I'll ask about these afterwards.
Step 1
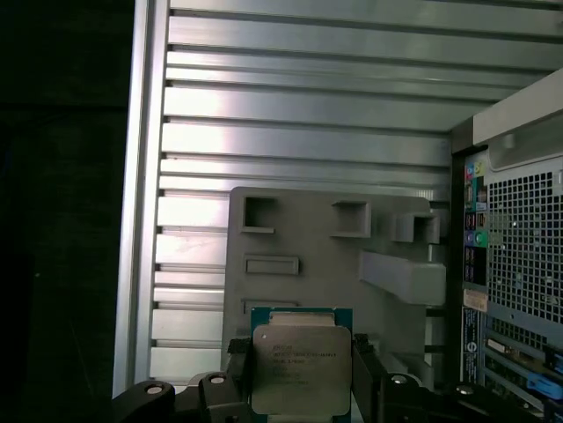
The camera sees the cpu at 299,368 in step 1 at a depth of 0.149 meters.
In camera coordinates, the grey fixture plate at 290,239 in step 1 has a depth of 0.372 meters.
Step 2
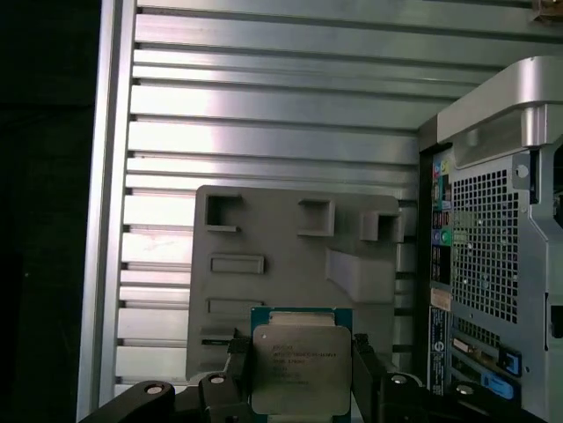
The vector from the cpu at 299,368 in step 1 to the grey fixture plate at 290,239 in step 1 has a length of 0.226 meters.
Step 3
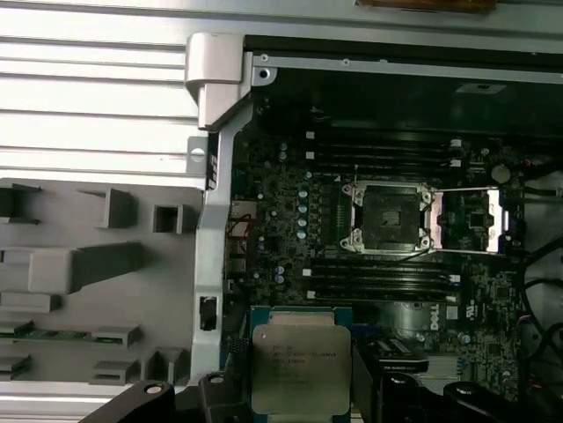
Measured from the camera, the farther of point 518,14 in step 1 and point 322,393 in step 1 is point 518,14 in step 1.
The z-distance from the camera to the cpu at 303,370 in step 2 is 0.149 meters.
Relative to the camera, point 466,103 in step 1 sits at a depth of 0.395 meters.
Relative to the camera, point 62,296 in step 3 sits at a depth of 0.362 meters.
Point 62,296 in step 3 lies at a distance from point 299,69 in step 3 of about 0.332 meters.
